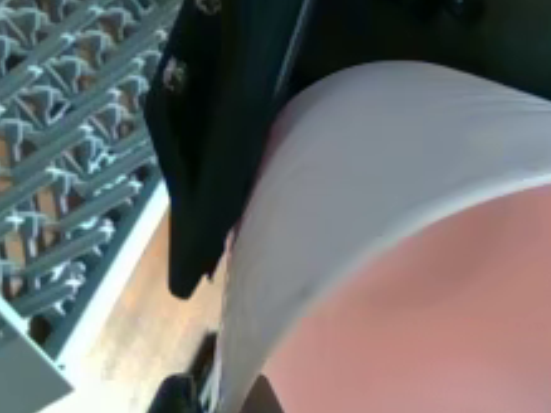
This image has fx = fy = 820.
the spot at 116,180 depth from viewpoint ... 655 millimetres
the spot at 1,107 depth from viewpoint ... 560 millimetres
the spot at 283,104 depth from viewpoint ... 144 millimetres
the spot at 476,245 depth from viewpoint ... 134 millimetres
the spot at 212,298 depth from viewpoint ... 755 millimetres
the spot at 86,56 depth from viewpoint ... 708 millimetres
